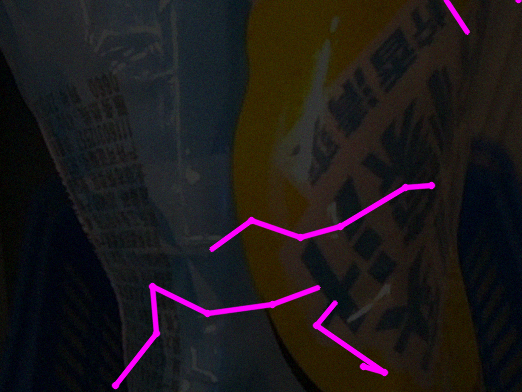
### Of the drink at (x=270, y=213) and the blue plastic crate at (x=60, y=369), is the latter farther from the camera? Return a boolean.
true

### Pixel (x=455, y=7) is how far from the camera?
6 centimetres

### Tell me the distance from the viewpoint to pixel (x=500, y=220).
43 centimetres

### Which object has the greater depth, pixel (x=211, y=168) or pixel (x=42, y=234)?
pixel (x=42, y=234)

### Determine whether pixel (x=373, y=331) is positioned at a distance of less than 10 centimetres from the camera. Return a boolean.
true

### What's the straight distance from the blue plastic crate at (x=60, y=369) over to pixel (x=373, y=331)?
40 centimetres

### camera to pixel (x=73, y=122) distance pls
7 centimetres

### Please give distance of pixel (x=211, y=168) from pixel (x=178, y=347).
2 centimetres

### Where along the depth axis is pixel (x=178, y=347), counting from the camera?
6 centimetres

